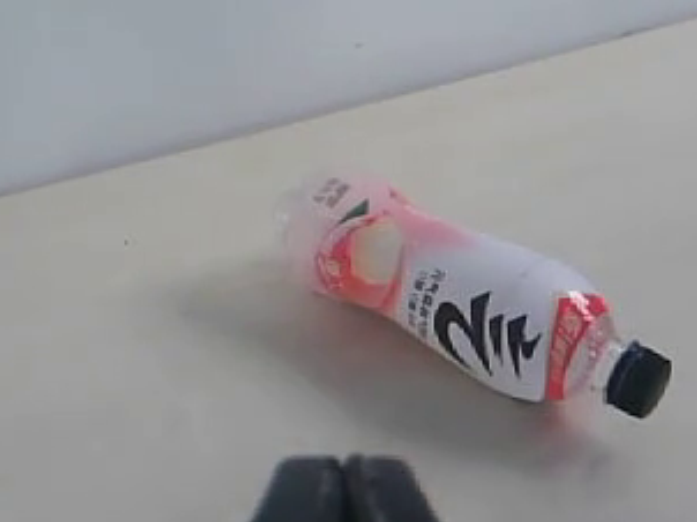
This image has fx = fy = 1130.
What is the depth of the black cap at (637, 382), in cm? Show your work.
Real span ~ 2.9 cm
Endpoints: (623, 411), (653, 351)
Apparent span = sqrt((653 - 623)**2 + (411 - 351)**2) = 67 px
Depth = focal length * real span / apparent span = 1130 * 2.9 / 67 = 48.9 cm
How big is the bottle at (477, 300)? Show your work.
Real span ~ 21.4 cm
Endpoints: (282, 203), (663, 394)
Apparent span = sqrt((663 - 282)**2 + (394 - 203)**2) = 426 px
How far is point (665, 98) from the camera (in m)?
0.792
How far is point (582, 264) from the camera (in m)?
0.628
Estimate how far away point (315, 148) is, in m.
0.720
